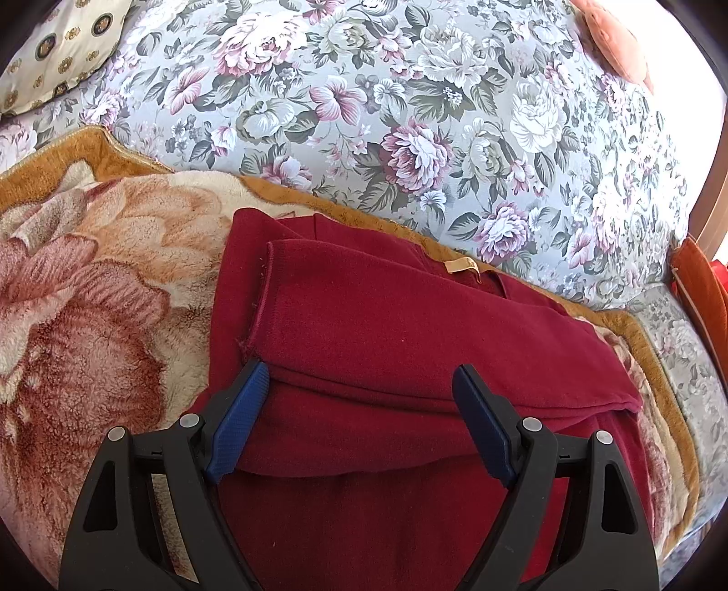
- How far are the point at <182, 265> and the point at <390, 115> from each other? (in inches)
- around 10.5 in
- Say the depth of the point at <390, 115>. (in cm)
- around 27.0 cm
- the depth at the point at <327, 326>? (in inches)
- around 5.3 in
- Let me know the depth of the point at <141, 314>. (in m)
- around 0.117 m
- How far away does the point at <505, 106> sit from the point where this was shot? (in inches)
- around 10.7 in
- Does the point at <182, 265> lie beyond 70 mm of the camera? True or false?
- true
